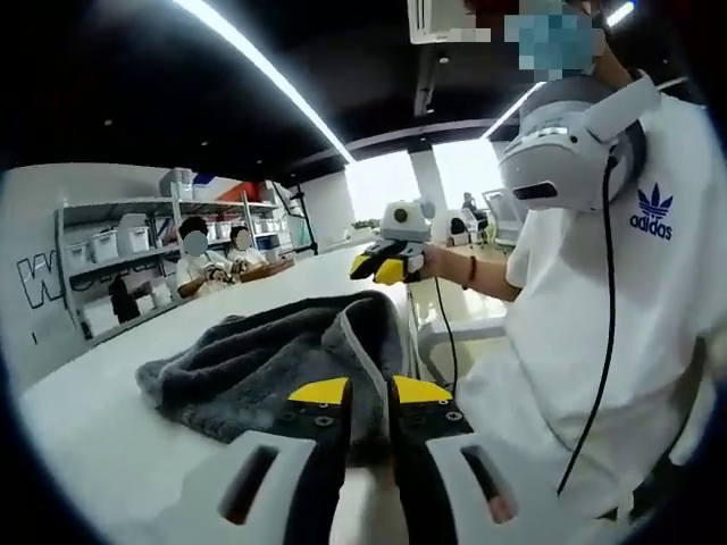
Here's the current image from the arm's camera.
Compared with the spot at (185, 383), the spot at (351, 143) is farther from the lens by 4527mm.
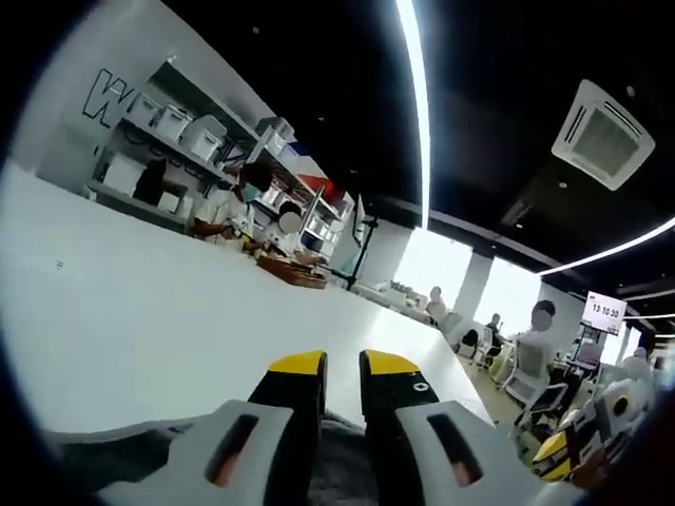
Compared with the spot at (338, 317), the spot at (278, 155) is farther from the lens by 1738mm.
